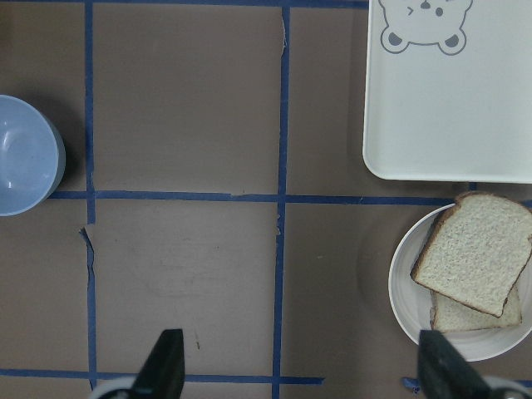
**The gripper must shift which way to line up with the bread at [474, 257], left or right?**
Right

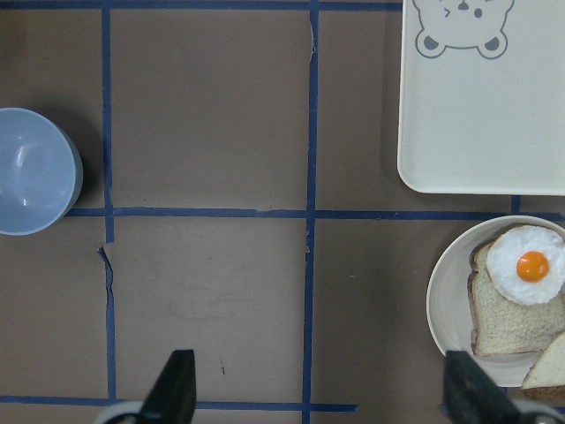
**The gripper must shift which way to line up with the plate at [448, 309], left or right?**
Right

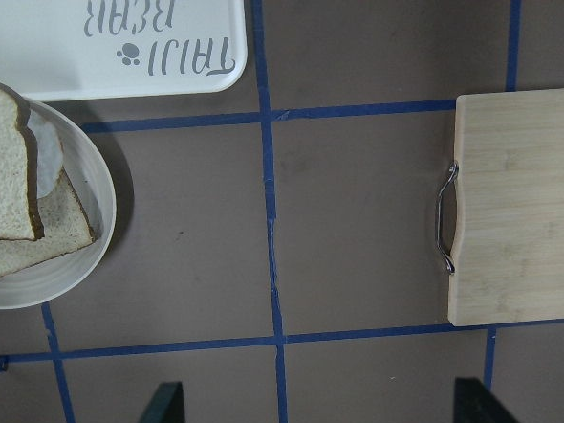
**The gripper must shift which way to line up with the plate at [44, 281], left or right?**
Left

